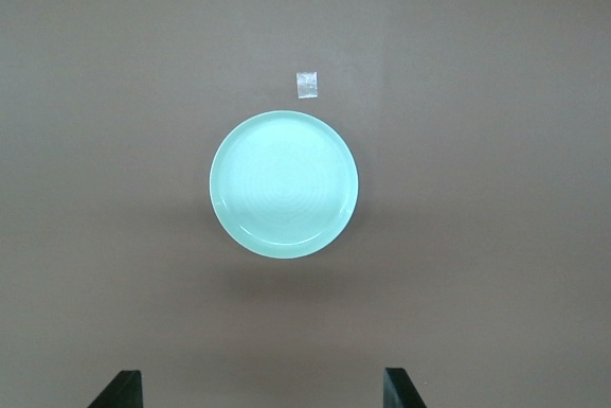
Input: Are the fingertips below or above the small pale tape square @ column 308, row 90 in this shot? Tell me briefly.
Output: In the shot, the fingertips are below the small pale tape square @ column 308, row 90.
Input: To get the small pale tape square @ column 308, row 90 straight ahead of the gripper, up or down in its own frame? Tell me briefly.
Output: You'd move up.
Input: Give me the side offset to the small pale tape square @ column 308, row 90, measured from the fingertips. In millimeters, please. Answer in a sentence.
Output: The horizontal offset in the image from the tool tip to the small pale tape square @ column 308, row 90 is 34 millimeters right.
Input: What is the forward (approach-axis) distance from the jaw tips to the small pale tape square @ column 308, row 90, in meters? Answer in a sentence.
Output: To be level with the small pale tape square @ column 308, row 90, the gripper must still advance 0.359 meters.
